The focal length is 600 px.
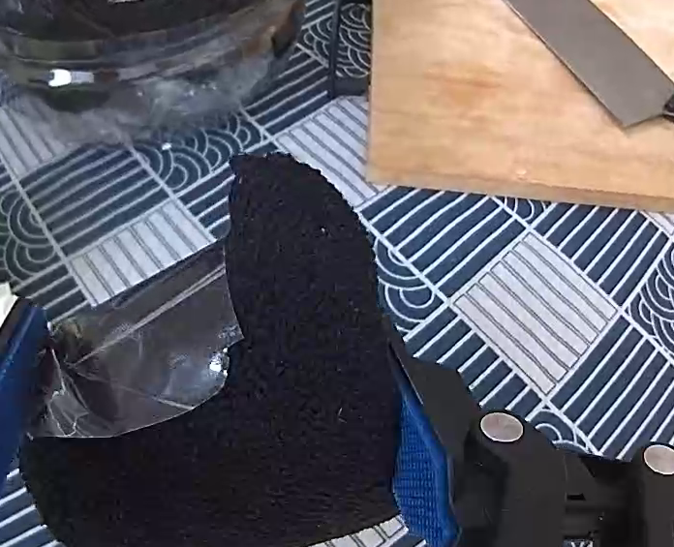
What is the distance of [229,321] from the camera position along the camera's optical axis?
0.303 feet

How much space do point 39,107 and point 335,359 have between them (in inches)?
14.46

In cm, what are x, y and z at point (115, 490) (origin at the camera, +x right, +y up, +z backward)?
(-3.4, -3.8, -9.1)

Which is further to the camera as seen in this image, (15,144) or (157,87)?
(15,144)

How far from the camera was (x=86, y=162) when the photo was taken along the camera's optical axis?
13.71 inches

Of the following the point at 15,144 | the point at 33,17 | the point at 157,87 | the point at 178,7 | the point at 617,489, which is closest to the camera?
the point at 617,489

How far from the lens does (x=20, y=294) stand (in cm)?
29.8

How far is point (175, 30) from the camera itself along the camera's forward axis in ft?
0.874

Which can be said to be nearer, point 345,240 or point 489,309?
point 345,240

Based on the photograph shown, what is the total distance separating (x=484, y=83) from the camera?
38.0cm

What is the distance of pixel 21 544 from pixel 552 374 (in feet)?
0.898

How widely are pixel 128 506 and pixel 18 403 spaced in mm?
26

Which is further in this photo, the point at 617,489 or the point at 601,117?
the point at 601,117

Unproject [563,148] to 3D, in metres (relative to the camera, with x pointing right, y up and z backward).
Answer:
(0.147, 0.072, -0.357)

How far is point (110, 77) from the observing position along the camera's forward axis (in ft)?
0.922

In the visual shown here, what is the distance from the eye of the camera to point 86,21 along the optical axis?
0.782 ft

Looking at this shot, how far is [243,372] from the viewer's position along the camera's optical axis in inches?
3.54

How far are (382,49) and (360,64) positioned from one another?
0.023 m

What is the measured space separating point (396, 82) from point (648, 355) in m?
0.233

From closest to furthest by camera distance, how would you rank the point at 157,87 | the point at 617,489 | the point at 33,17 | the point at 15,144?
the point at 617,489 < the point at 33,17 < the point at 157,87 < the point at 15,144

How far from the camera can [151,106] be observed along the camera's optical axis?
310mm

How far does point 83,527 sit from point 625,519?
0.292ft

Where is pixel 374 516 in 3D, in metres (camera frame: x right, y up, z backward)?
(0.009, -0.044, -0.101)
